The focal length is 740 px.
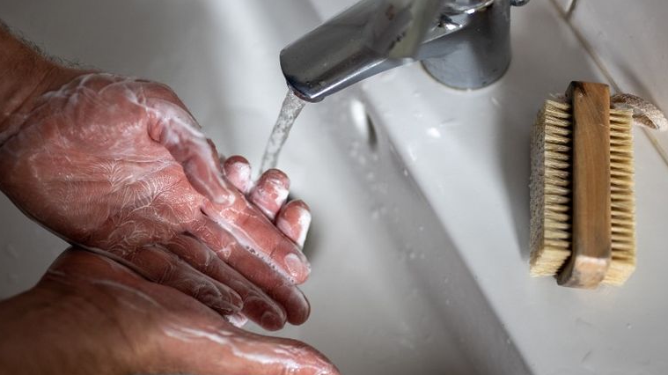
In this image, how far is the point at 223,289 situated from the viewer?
1.87 ft

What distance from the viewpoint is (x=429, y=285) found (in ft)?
1.93

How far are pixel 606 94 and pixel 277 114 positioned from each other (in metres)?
0.31

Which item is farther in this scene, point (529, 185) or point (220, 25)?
point (220, 25)

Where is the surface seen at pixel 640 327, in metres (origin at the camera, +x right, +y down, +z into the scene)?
(0.20, 0.09, 0.50)

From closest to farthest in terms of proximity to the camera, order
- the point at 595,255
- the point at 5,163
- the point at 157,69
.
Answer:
the point at 595,255, the point at 5,163, the point at 157,69

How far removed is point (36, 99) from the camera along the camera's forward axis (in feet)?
1.84

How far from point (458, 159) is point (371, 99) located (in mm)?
86

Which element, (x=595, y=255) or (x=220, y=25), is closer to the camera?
(x=595, y=255)

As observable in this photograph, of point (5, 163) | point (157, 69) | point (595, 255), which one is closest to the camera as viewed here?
point (595, 255)

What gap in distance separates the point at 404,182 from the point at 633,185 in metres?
0.16

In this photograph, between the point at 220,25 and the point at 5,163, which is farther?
the point at 220,25

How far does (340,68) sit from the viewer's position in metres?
0.48

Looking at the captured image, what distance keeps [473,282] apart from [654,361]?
0.41 feet

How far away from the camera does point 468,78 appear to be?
570 millimetres

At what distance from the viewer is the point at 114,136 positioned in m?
0.56

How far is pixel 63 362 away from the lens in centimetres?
45

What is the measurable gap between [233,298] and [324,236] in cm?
12

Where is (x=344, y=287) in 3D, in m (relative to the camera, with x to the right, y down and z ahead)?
(0.01, 0.08, 0.63)

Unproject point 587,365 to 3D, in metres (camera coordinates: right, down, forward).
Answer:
(0.16, 0.12, 0.49)

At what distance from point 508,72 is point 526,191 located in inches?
4.0

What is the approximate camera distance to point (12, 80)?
56 centimetres

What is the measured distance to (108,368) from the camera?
1.54 feet
